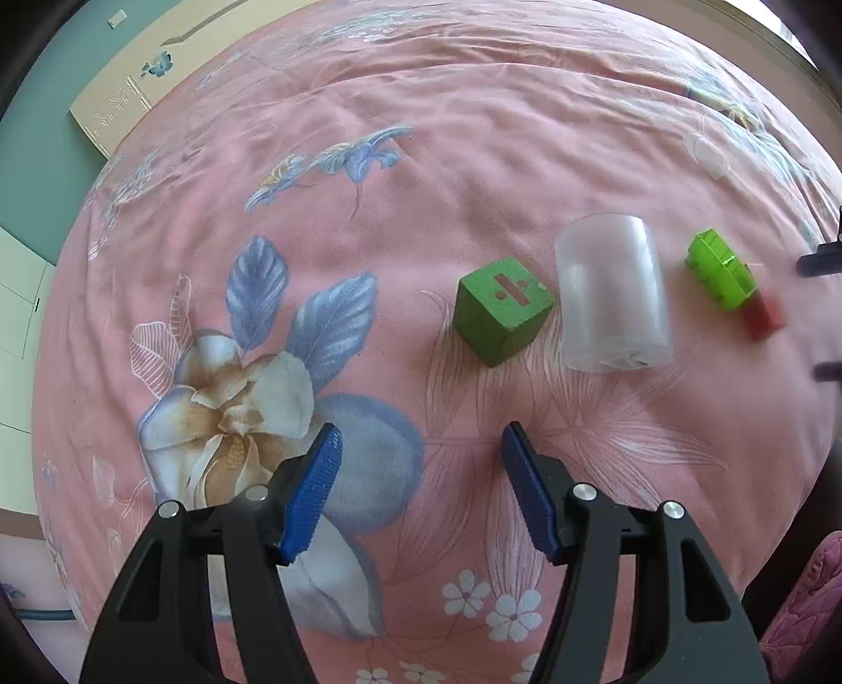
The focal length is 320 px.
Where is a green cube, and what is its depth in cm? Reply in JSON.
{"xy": [500, 311], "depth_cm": 11.6}
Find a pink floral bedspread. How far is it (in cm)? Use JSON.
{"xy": [474, 132], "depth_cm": 19.0}
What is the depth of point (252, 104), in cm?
31.2
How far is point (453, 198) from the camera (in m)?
0.172
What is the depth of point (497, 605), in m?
0.095
